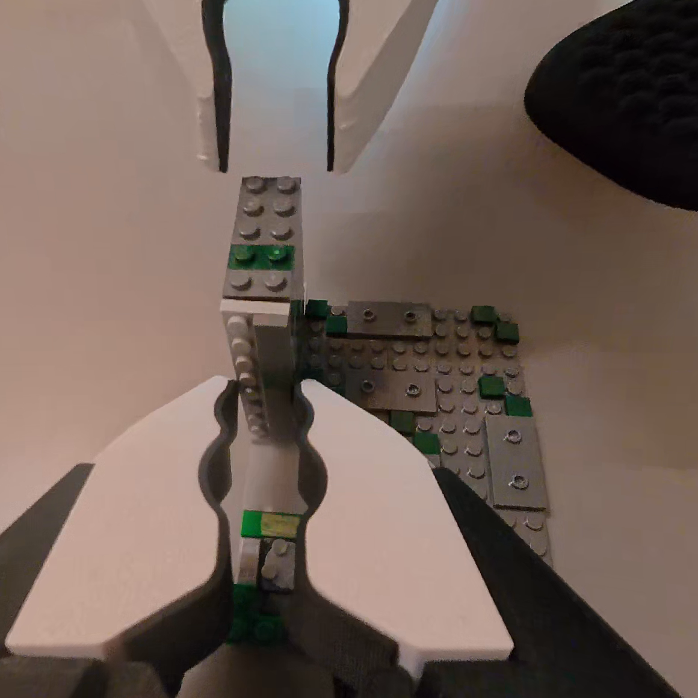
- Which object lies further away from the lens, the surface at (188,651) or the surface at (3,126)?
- The surface at (3,126)
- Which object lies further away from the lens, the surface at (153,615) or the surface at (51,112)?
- The surface at (51,112)
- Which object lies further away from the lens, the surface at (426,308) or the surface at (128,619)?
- The surface at (426,308)
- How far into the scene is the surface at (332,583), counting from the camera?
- ~6.7 cm
